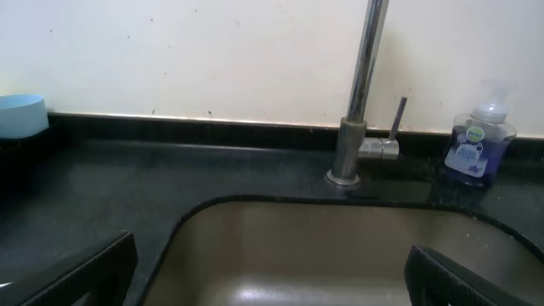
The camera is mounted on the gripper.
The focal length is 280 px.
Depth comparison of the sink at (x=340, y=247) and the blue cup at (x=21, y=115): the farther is the blue cup.
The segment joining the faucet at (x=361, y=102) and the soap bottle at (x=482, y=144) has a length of 19.2 cm.
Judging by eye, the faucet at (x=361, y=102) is 34.3 cm from the camera.
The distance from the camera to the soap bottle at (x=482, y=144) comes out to 38.1 cm.
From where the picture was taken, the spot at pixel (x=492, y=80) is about 43.1 cm away.
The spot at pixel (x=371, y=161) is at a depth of 42.5 cm.
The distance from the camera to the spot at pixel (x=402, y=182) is 39.2 cm.
